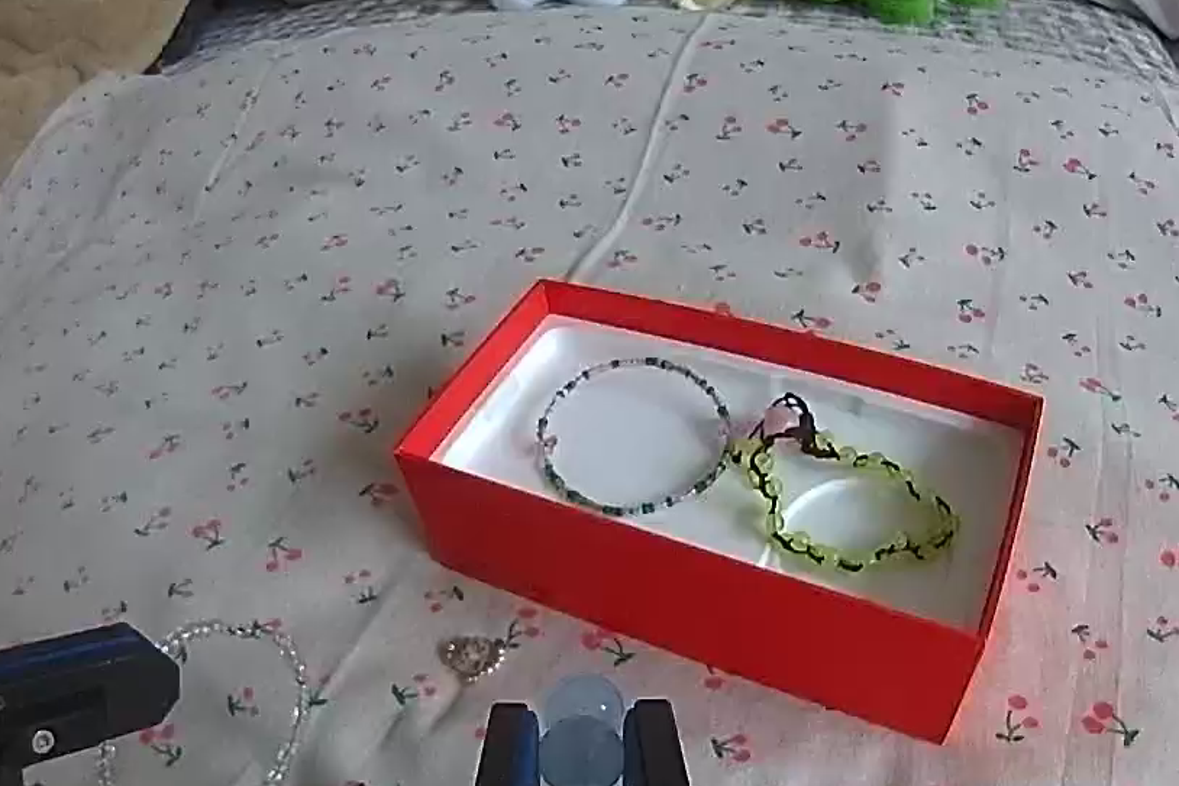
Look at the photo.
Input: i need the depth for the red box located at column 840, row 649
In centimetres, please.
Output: approx. 22.3 cm
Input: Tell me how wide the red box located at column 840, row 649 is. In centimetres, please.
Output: approx. 10.9 cm
